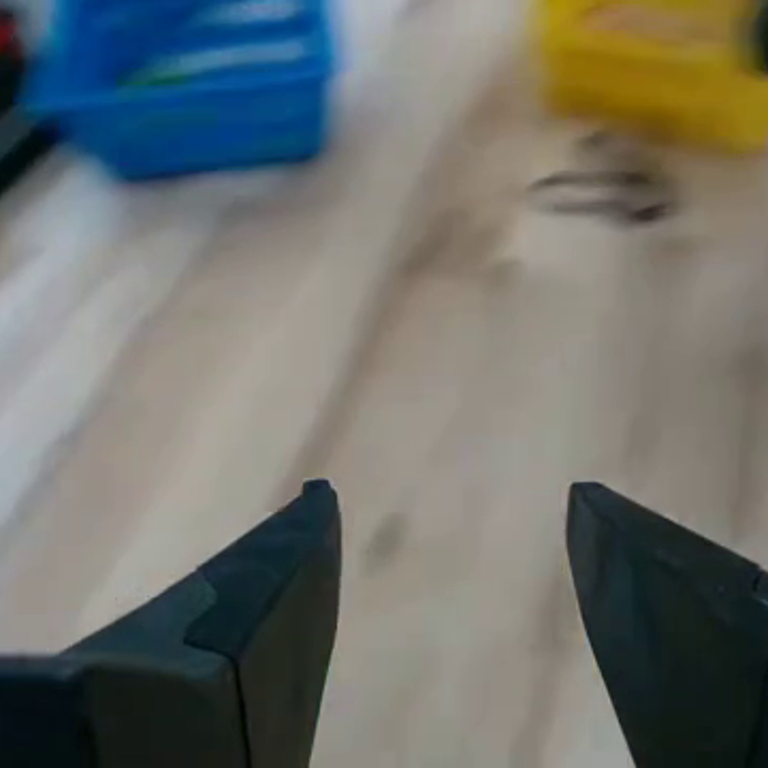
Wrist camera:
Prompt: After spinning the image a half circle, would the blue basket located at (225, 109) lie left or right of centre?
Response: right

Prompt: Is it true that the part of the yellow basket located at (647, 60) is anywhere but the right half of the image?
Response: no

